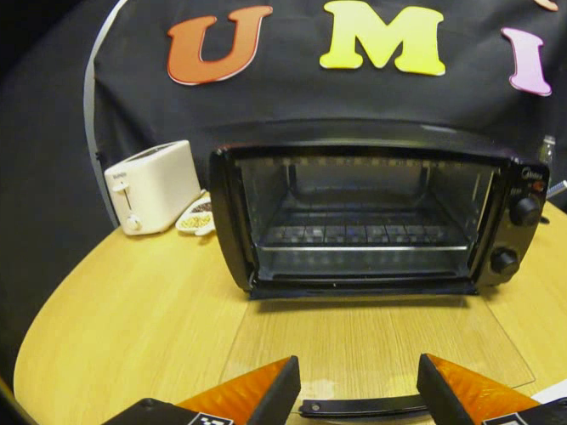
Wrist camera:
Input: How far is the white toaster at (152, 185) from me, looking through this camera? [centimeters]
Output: About 45.2 centimeters
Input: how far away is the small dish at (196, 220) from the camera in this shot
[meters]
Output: About 0.482 meters
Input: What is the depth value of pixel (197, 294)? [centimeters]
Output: About 30.5 centimeters
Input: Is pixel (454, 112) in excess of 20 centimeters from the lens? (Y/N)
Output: Y
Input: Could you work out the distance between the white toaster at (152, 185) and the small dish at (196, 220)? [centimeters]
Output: About 11.3 centimeters
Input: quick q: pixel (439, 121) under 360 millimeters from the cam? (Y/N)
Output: N
